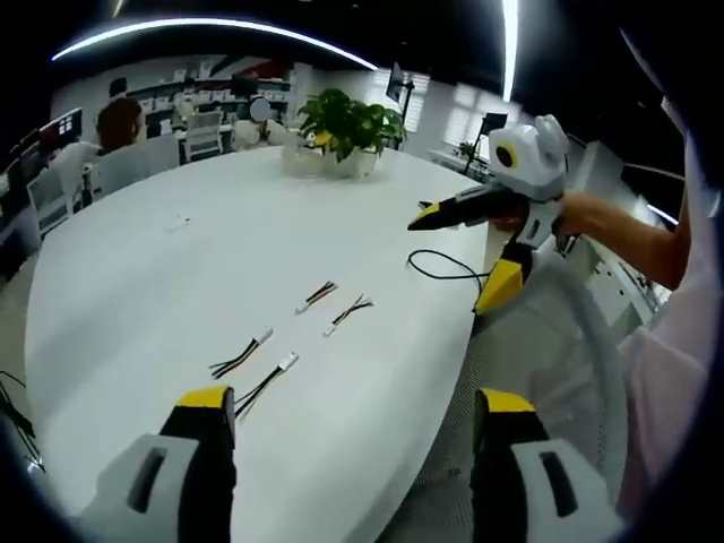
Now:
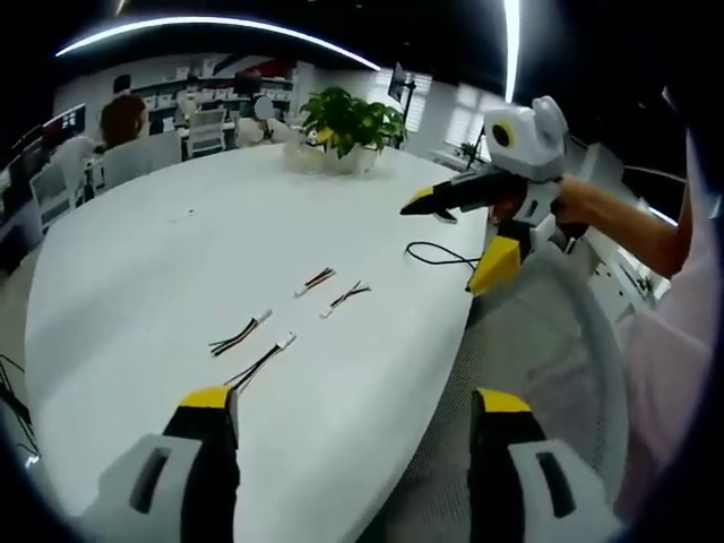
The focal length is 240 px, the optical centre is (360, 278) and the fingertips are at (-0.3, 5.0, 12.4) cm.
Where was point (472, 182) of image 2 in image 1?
[476, 199]
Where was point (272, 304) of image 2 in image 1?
[273, 323]
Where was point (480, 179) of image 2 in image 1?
[483, 196]
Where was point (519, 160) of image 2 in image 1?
[522, 180]
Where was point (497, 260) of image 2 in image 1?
[501, 283]
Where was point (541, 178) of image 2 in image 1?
[543, 197]
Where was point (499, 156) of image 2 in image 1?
[502, 175]
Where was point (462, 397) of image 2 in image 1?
[468, 408]
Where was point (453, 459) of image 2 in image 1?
[460, 467]
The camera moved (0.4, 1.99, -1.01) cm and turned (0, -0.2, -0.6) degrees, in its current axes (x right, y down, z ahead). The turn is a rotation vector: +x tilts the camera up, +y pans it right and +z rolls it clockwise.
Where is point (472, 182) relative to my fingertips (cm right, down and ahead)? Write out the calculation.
Match in image 1: (476, 199)
Lens distortion: too large to triangulate
Depth ≈ 20.6 cm
Right of the camera ≈ 11.1 cm
Down from the camera ≈ -9.5 cm
Offset = (right, down, depth) - fingertips = (11.1, -9.5, 20.6) - (-0.3, 5.0, 12.4) = (11.4, -14.5, 8.2) cm
Between the fingers? no
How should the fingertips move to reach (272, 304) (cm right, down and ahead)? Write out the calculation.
Match in image 1: (273, 323)
Lens distortion: small
Without the rotation = (273, 323) rotated by (0, 0.2, 0.6) degrees = (273, 322)
Shift in y = 322 - 304 = 18 px
Pixels from centre = 322 - 278 = 44 px
Depth = (focal length × move down - pixels from centre × move ahead) / shift = (240 × 1.99 - 44 × (-1.01)) / 18 = (477.6 - (-44.44)) / 18 = 522.04 / 18 = 29.0 cm
Right of the camera ≈ -11.2 cm
Down from the camera ≈ 3.4 cm
Offset = (right, down, depth) - fingertips = (-11.2, 3.4, 29.0) - (-0.3, 5.0, 12.4) = (-10.9, -1.6, 16.6) cm
Between the fingers? no
